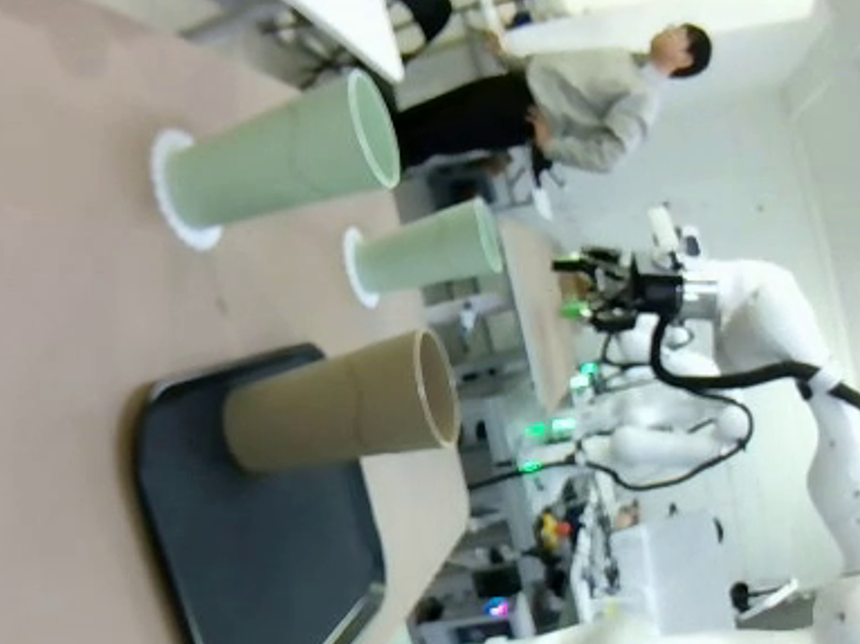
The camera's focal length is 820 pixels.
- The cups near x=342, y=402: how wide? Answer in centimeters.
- 7.2 centimeters.
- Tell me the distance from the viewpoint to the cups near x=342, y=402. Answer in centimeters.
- 55.6 centimeters.
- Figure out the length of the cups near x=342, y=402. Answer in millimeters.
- 174 millimeters.
